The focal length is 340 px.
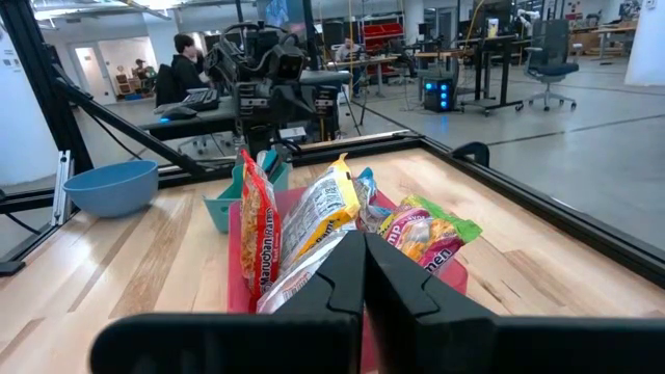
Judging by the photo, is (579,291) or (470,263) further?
(470,263)

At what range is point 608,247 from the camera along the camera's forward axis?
14.37 inches

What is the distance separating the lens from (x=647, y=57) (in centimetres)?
451.0

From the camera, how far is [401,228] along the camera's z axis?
277mm

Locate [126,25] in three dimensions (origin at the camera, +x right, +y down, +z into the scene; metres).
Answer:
(-2.554, -2.027, 4.174)

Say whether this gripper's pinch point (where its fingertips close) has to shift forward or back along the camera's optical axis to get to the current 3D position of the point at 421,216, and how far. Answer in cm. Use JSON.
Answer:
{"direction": "forward", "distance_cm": 16.9}

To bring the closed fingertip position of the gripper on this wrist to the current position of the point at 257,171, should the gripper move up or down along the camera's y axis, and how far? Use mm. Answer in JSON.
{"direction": "up", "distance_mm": 35}

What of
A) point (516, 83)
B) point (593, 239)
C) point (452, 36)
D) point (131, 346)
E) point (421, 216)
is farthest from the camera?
point (516, 83)

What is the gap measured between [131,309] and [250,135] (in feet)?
1.379

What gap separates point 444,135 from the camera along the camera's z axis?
13.105 feet

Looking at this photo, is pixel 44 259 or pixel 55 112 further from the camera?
pixel 55 112

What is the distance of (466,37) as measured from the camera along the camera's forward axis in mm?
4486

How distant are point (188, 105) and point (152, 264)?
0.950 metres

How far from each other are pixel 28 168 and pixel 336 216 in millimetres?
4574

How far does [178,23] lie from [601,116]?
5318 mm

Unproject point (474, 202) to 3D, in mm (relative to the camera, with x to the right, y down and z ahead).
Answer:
(217, 20, 515)

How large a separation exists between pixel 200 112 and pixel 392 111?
4.159 metres

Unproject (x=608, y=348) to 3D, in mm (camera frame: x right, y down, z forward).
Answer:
(29, 17, 36)

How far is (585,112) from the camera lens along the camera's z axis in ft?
13.934

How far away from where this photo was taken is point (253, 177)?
335mm

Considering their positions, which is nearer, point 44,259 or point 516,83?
point 44,259

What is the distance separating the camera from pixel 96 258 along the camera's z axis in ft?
1.528

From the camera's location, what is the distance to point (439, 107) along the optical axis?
4938 millimetres

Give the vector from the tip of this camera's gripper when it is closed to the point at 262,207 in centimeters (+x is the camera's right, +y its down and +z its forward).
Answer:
(-7.5, -0.1, 20.6)

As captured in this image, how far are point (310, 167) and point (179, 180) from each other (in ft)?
0.916

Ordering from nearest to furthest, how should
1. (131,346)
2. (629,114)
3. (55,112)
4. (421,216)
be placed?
1. (131,346)
2. (421,216)
3. (55,112)
4. (629,114)

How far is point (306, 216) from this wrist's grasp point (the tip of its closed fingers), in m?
0.250
